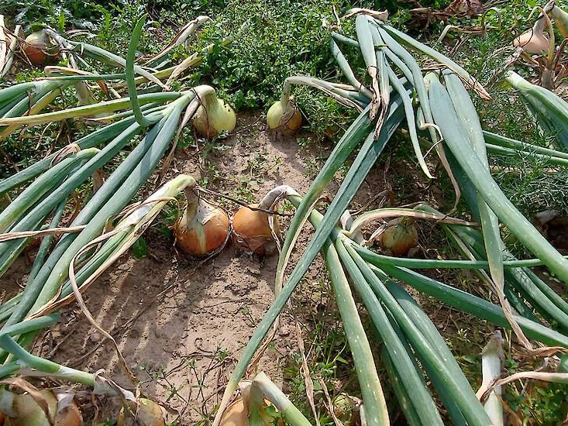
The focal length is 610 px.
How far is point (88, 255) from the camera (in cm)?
71.1
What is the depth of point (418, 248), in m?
0.89
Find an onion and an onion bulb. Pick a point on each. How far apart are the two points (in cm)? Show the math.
Onion: pixel (259, 224), depth ≈ 88.0 cm
Onion bulb: pixel (201, 226), depth ≈ 86.5 cm
Difference across the image ≈ 8.2 cm
Depth difference = 88.0 - 86.5 = 1.5 cm
Straight-line distance = √(difference across the image² + depth difference²) = √(8.2² + 1.5²) = 8.3 cm
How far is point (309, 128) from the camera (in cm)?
106.2
